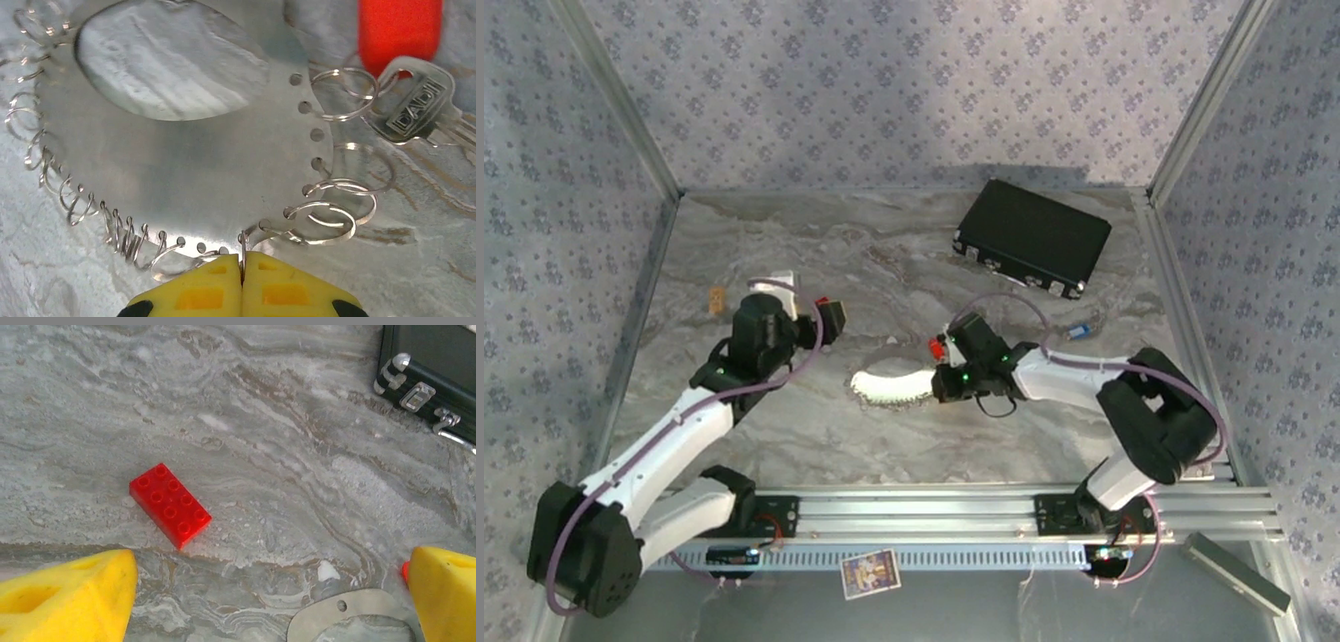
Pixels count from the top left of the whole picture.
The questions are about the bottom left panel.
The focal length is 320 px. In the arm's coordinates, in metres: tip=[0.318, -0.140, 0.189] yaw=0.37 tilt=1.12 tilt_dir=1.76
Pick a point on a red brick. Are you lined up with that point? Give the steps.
Red brick: pixel (170, 504)
Where the gripper would land if it went straight down: (185, 634)
Offset right in the image ~ -0.027 m
Offset up in the image ~ 0.085 m
Image right, in the arm's axes = (cos(yaw), sin(yaw)) = (cos(0.37), sin(0.37)) = (0.932, 0.362)
Image up, in the arm's axes = (-sin(yaw), cos(yaw)) = (-0.362, 0.932)
Move = offset right * image right + offset up * image up = -0.027 * (0.932, 0.362) + 0.085 * (-0.362, 0.932) = (-0.056, 0.069) m
Target = tip + move = (0.318, -0.140) + (-0.056, 0.069) = (0.262, -0.071) m
Length of the move = sqrt((-0.056)**2 + 0.069**2) = 0.089 m
Lined up (within 0.02 m)? 0.089 >= 0.02, so no
